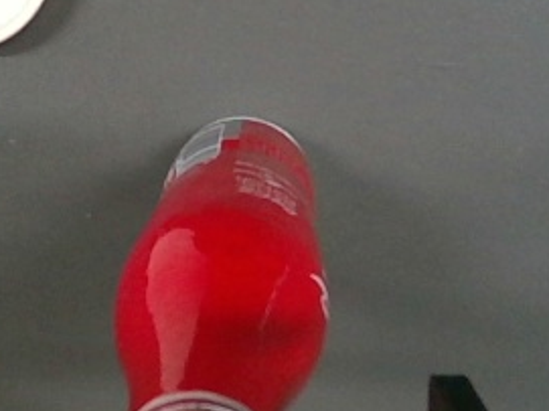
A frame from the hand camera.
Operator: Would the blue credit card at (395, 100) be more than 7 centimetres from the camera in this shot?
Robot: Not in view
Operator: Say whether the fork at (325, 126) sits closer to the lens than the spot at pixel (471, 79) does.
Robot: Not visible
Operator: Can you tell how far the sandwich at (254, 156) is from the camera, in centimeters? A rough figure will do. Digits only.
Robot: Not in the image
